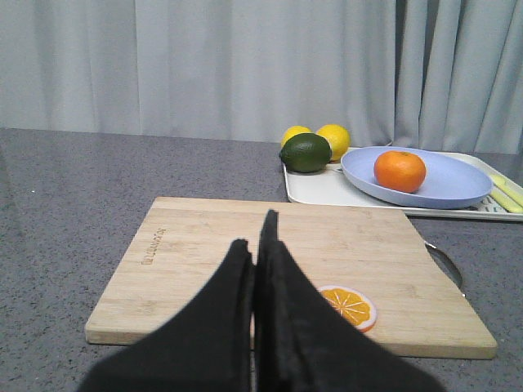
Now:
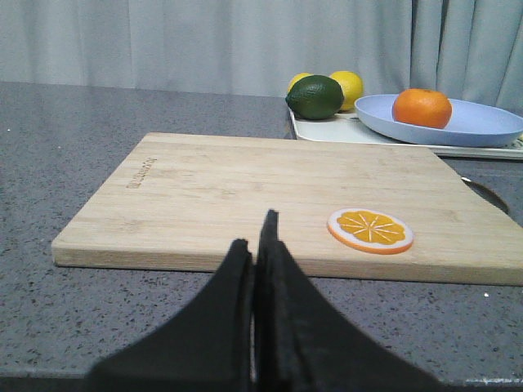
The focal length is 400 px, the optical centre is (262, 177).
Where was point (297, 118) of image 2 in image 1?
[289, 172]
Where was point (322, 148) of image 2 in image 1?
[309, 212]
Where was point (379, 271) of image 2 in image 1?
hidden
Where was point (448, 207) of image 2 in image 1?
[410, 282]
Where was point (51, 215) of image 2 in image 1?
[79, 289]
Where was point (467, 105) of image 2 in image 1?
[442, 159]
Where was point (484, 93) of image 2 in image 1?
[463, 141]
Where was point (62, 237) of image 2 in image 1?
[93, 320]
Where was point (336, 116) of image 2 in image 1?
[325, 167]
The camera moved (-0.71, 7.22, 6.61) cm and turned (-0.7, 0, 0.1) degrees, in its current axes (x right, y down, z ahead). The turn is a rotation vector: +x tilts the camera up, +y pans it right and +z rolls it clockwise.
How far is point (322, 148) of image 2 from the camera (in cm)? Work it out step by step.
Same point in image 1: (309, 212)
Lens distortion: small
Corrected for the turn = (309, 212) rotated by (0.7, 0, -0.1) degrees = (309, 207)
Parallax in y = 207 - 148 = 59 px
Pixels from centre = 207 - 177 = 30 px
Depth = (focal length * move down - pixels from centre * move ahead) / parallax = (400 * 7.22 - 30 * 6.61) / 59 = (2888 - 198.3) / 59 = 2689.7 / 59 = 45.6 cm
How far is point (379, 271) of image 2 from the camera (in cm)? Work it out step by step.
Same point in image 1: hidden, so can't triangulate
Estimated depth ~ 25.9 cm
